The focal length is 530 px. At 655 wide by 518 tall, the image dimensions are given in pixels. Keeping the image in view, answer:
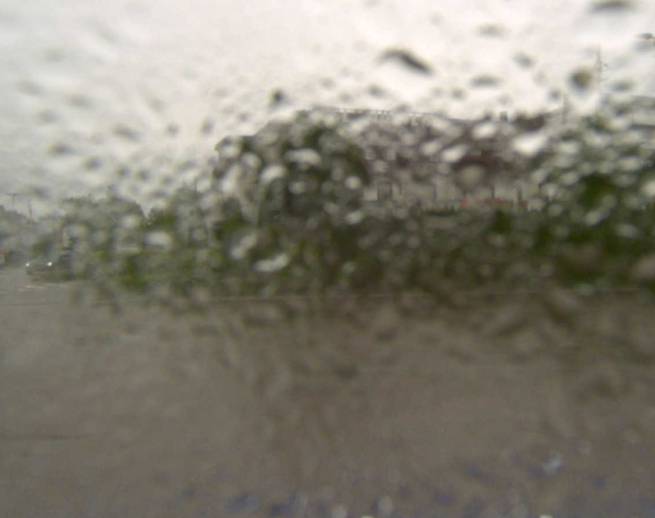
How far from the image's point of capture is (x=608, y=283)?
17319 millimetres

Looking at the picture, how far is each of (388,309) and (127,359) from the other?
11051mm

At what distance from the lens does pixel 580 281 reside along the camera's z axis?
57.4 feet

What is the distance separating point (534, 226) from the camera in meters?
17.7

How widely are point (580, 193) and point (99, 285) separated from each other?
20372 mm

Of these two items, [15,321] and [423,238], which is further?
[423,238]

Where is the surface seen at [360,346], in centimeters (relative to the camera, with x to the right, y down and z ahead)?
(61, 149, 903)

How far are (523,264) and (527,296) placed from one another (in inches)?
42.7

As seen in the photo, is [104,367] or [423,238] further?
[423,238]

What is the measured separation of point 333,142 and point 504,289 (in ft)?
30.7

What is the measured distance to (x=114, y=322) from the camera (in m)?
13.5

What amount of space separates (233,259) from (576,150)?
14163 millimetres

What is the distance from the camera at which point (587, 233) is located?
17382mm

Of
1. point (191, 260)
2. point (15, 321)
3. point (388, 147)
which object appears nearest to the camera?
point (15, 321)

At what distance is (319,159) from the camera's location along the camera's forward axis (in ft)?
72.7

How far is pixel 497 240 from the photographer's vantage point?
58.3 feet

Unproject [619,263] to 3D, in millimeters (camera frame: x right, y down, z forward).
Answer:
(10019, 161, 17220)

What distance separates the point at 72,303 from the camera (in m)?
18.7

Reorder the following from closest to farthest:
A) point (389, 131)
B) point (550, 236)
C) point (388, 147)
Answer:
point (550, 236), point (388, 147), point (389, 131)

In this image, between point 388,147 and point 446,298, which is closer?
point 446,298

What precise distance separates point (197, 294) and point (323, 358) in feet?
38.4

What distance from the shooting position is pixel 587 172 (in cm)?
1923

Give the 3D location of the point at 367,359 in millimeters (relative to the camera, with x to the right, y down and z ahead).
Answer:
(642, 1494, 7897)
